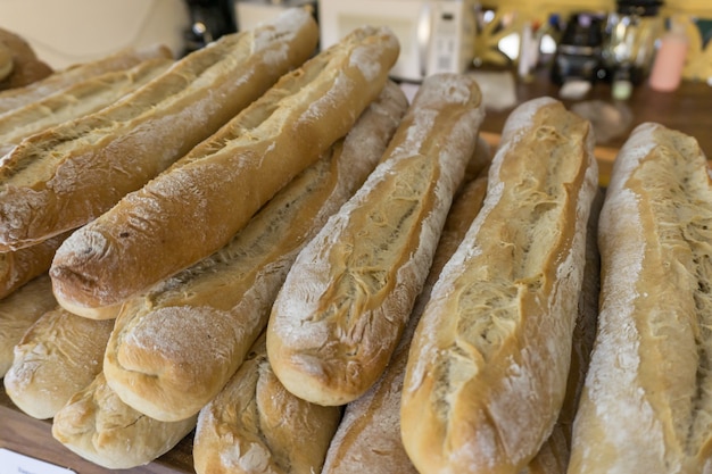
- What's the spatial distance between the baguette near (224, 177) and the spot at (534, 200)? Round it. Tell me briefly.
- The straight-line distance between the baguette near (224, 177) and the spot at (534, 200) is 11 in.
- From where the camera is, is the spot at (495, 250) the more distant one compared to the spot at (375, 138)?
- no
- Determine whether the baguette near (224, 177) is located at a distance greater than 10 in from the camera.
- yes
- What's the depth to the spot at (534, 200)? Round it. Tell me briefly.
- From where the picture was taken, the spot at (534, 200) is about 29 in away.
- Give me the depth of the spot at (242, 375). Round it. Tell me briefly.
- Seen from the camera, the spot at (242, 375) lies at a depth of 27 in.
